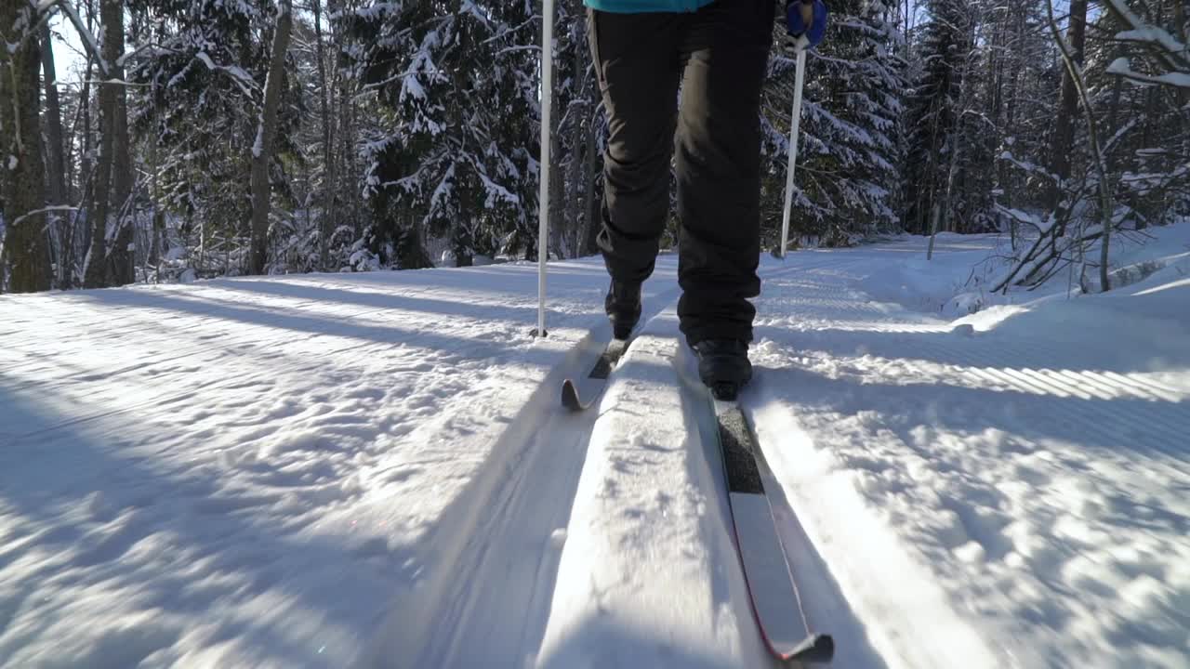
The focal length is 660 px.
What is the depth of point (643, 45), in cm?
187.2
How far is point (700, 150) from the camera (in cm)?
178.2
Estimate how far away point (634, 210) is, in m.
2.069
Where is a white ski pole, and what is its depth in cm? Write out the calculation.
Location: (793, 147)
Endpoints: (783, 256), (802, 37)
Span in the image = √((802 − 783)² + (256 − 37)²) = 220 px
Real span ≈ 76.1 cm
Distance from the camera = focal length × real span ÷ span in the image = 660 × 76.1 ÷ 220 = 228.3 cm
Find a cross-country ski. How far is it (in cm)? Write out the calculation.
Location: (594, 376)
Endpoints: (566, 407), (628, 339)
Span in the image = √((628 − 566)² + (407 − 339)²) = 92 px
Real span ≈ 25.7 cm
Distance from the camera = focal length × real span ÷ span in the image = 660 × 25.7 ÷ 92 = 184.4 cm
